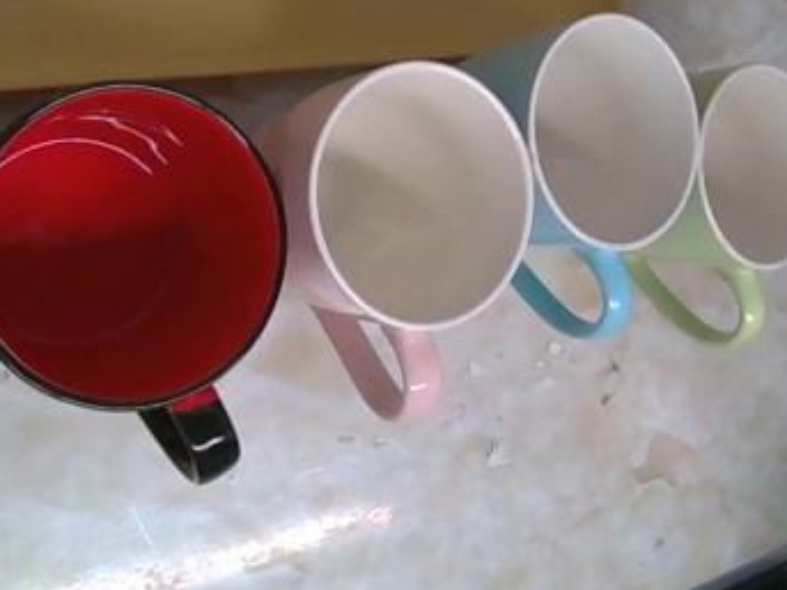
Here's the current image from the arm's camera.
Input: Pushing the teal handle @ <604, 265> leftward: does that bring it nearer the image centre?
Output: yes
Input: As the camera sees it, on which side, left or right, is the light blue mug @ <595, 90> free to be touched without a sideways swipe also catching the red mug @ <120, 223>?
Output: right
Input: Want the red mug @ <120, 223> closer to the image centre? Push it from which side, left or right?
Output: left
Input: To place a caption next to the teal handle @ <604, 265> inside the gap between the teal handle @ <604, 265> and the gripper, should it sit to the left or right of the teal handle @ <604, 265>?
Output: left
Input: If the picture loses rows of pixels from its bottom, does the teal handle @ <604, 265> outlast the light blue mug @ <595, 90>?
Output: no
